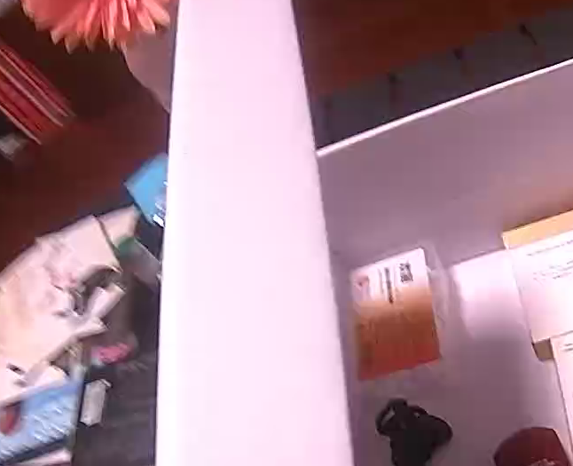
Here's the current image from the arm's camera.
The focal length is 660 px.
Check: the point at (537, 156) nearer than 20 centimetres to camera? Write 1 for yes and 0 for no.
0
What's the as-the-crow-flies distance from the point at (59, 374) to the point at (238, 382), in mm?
393 millimetres
